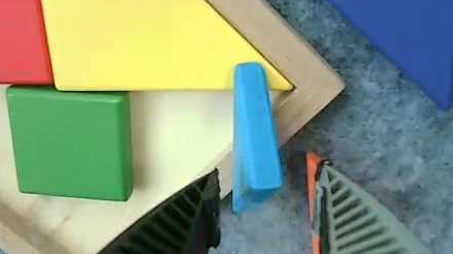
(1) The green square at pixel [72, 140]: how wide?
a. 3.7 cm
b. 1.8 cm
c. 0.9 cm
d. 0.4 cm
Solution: a
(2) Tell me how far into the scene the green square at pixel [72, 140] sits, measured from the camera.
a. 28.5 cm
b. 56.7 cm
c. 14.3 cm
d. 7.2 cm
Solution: c
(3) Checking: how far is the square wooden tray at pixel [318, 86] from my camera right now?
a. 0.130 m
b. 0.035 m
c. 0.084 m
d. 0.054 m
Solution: a
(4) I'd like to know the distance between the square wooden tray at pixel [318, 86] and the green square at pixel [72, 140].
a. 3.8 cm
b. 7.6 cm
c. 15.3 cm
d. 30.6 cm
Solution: b
